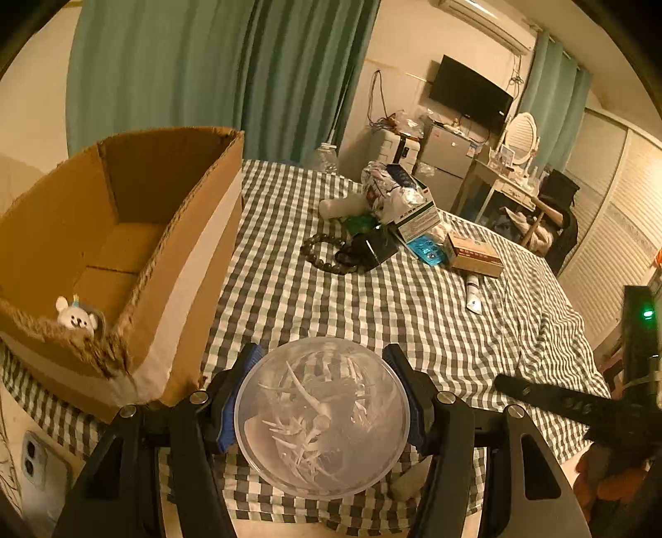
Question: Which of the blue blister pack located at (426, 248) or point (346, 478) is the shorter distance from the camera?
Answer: That would be point (346, 478).

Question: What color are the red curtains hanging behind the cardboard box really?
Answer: Green

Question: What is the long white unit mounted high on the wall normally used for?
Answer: Cooling the room

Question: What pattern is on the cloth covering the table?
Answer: Black-and-white checks

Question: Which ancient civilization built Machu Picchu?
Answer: The Inca

